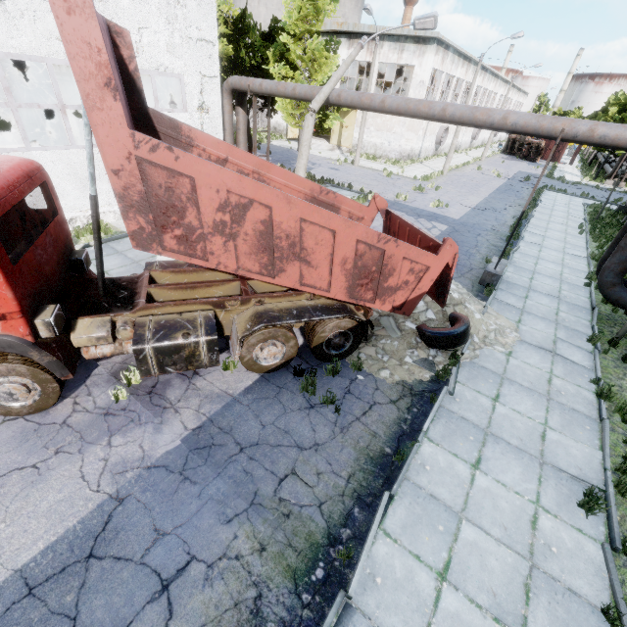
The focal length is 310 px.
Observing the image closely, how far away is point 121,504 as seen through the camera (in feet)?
15.2

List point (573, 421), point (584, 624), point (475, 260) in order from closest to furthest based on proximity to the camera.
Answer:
1. point (584, 624)
2. point (573, 421)
3. point (475, 260)

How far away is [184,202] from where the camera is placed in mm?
4246

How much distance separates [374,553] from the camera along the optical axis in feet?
14.7

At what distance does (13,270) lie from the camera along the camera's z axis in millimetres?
4367

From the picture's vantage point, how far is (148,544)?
4.29m

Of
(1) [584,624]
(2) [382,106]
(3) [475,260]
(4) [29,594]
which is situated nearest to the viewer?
(4) [29,594]

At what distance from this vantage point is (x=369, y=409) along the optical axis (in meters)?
6.52

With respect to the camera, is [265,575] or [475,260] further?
[475,260]

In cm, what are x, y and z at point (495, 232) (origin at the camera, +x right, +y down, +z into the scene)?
(991, -441, 1709)

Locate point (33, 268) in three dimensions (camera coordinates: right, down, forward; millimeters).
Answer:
(-4388, -699, 4918)

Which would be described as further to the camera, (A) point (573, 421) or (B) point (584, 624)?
(A) point (573, 421)

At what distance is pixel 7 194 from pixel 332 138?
3643 cm

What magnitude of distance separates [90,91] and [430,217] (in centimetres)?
1777

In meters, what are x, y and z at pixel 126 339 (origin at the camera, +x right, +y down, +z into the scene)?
(-3.42, 0.48, 5.74)

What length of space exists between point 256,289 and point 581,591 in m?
7.24

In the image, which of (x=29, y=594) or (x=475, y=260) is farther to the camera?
(x=475, y=260)

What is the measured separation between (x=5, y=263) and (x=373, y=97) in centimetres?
1190

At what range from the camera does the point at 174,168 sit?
396cm

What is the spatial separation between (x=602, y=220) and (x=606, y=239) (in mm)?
4289

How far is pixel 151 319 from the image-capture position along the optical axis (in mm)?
5773

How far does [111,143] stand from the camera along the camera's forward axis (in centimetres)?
360

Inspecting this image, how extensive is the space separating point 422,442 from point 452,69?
39.6 meters
